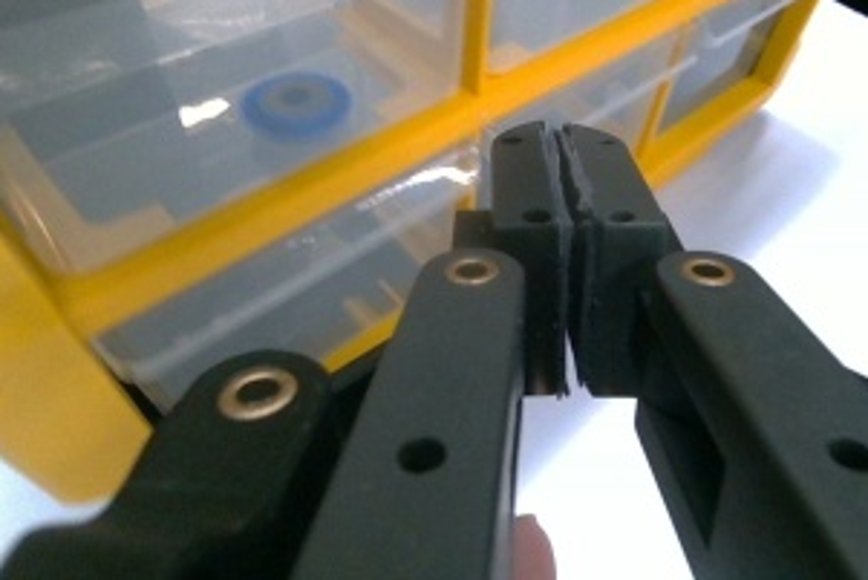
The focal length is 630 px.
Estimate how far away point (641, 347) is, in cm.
9.2
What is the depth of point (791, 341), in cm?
6.9
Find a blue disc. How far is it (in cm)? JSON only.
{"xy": [298, 102], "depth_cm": 14.8}
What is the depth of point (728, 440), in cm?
6.3
